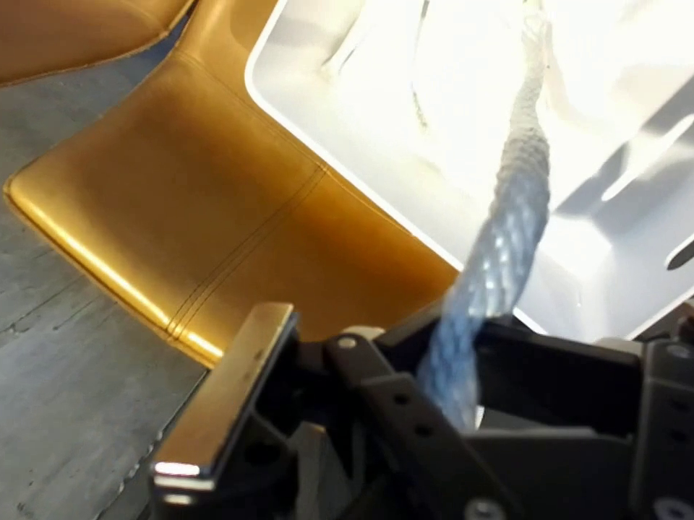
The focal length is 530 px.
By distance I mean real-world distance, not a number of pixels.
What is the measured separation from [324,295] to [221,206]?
131 mm

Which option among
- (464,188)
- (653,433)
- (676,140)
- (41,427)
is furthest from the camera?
(464,188)

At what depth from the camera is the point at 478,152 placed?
553 millimetres

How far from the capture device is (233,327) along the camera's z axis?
0.44 meters

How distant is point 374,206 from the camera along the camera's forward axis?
0.61 meters

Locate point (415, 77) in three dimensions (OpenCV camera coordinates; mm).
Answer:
(70, -187, 542)

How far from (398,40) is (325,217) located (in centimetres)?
19.7

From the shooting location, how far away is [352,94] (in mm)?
571

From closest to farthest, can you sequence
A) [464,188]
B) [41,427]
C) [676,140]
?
[41,427]
[676,140]
[464,188]

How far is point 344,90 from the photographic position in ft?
1.87

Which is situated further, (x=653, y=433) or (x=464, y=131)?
(x=464, y=131)

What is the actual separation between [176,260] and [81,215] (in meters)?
0.08

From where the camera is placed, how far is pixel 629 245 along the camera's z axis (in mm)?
508

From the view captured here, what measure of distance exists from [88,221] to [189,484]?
0.39 meters

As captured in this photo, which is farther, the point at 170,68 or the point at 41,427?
the point at 170,68

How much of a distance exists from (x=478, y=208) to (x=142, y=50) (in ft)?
1.27

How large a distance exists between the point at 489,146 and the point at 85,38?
1.345 feet

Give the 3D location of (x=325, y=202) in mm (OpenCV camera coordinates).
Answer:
(-24, -65, 598)

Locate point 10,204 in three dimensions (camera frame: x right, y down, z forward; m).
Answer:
(-0.257, -0.042, 0.413)

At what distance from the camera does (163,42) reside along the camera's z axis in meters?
0.59

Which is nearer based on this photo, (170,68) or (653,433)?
(653,433)

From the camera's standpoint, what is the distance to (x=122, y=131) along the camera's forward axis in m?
0.50

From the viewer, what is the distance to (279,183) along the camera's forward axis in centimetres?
58.1
